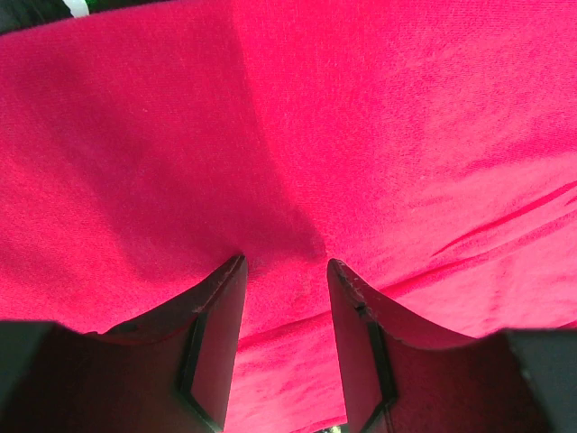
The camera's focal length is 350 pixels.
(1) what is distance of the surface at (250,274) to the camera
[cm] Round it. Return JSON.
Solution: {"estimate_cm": 16}
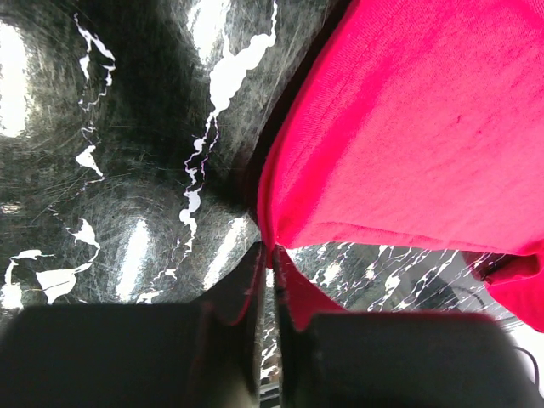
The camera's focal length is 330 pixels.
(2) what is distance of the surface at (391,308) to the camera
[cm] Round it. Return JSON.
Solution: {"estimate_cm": 33}
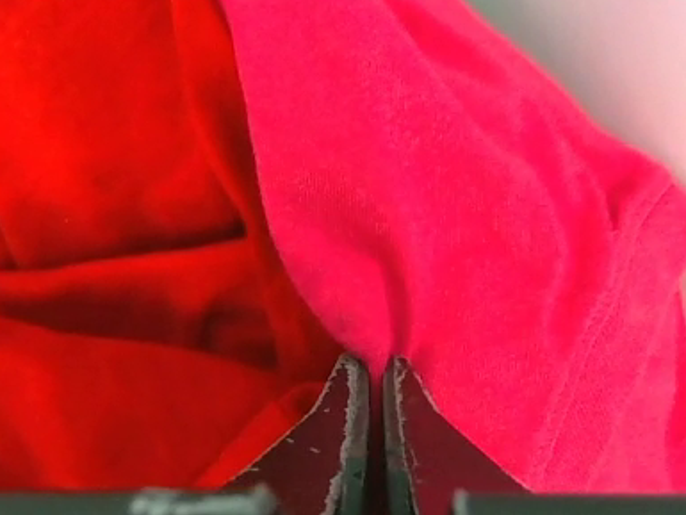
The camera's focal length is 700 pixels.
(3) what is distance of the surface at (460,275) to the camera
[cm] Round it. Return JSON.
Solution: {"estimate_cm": 14}
